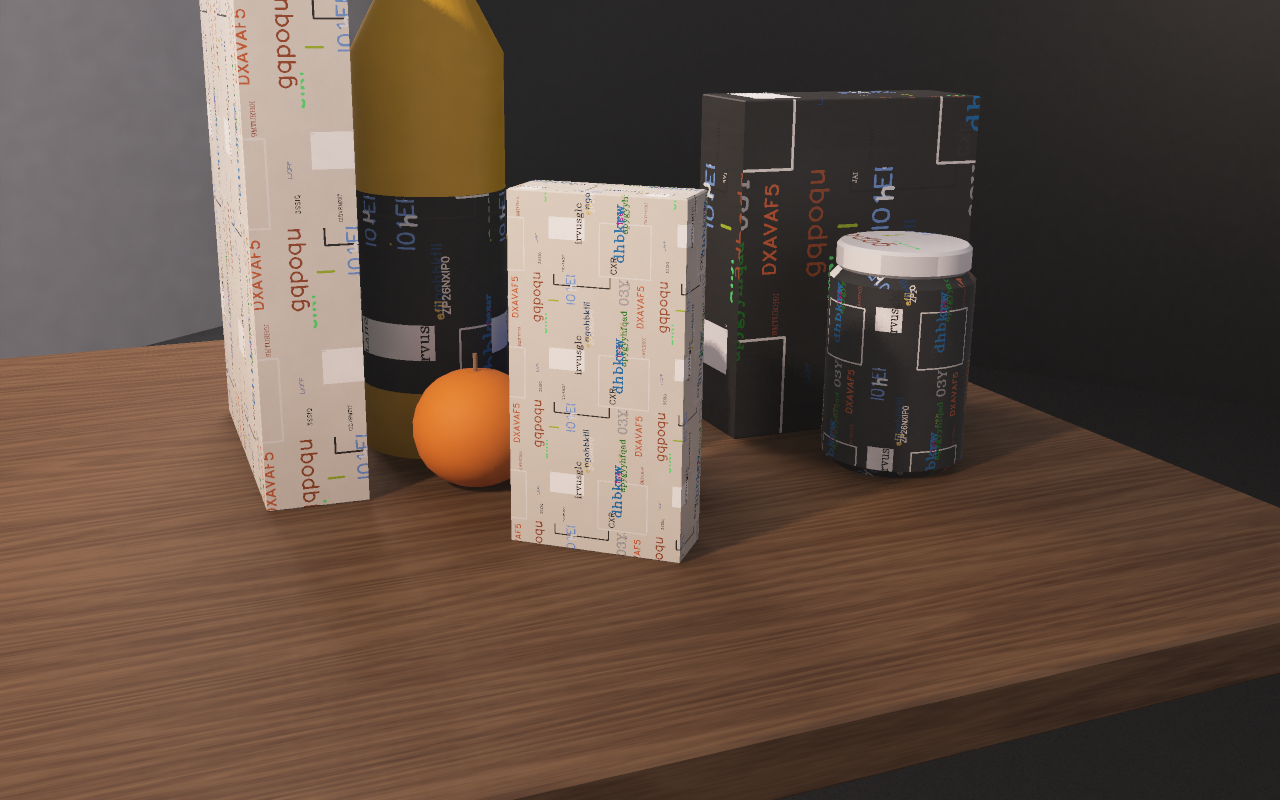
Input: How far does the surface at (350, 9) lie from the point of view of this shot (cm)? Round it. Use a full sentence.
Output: The image puts the surface at (350, 9) at a depth of 512 centimetres.
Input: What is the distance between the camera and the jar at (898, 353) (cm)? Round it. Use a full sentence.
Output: The depth of the jar at (898, 353) is 78 centimetres.
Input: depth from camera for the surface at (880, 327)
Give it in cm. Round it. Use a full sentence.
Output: Along the camera's viewing axis, the surface at (880, 327) is 78 centimetres out.
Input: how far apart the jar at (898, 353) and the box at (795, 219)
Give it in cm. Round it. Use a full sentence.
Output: Measured point to point, the jar at (898, 353) and the box at (795, 219) are 12 centimetres apart.
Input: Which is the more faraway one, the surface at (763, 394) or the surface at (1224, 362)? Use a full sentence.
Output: Of the surface at (763, 394) and the surface at (1224, 362), the more distant from the viewpoint is the surface at (1224, 362).
